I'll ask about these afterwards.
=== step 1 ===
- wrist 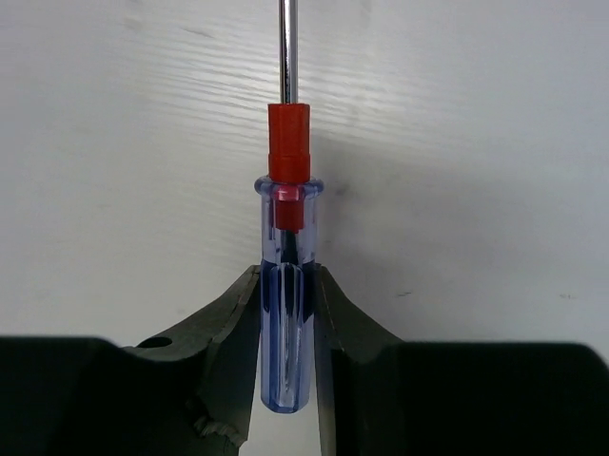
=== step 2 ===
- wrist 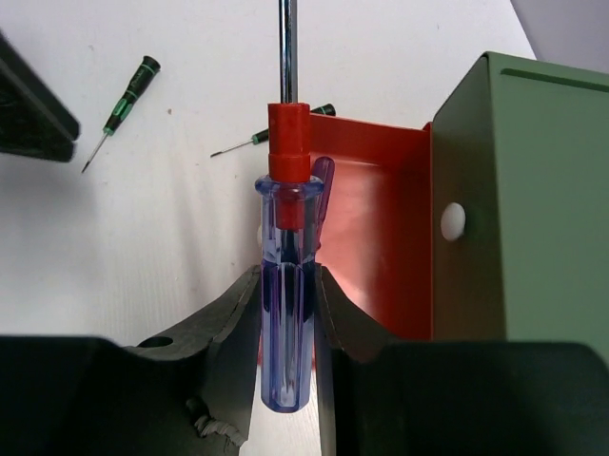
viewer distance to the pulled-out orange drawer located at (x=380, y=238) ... 323 mm
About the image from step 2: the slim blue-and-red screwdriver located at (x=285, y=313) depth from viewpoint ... 138 mm
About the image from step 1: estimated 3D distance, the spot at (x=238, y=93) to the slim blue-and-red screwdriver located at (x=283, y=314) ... 102 mm
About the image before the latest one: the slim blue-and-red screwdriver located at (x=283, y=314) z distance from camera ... 137 mm
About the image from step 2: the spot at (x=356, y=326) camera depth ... 87 mm
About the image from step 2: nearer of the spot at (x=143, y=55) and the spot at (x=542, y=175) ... The spot at (x=542, y=175)
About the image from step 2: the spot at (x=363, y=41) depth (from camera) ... 474 mm
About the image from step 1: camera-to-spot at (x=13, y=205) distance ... 196 mm
